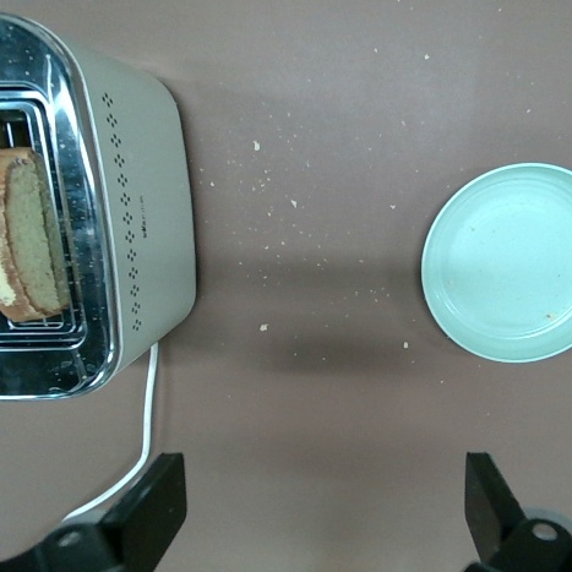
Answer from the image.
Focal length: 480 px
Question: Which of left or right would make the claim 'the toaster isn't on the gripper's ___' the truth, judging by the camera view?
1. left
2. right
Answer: 2. right

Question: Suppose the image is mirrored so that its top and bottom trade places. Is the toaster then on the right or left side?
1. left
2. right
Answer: 1. left

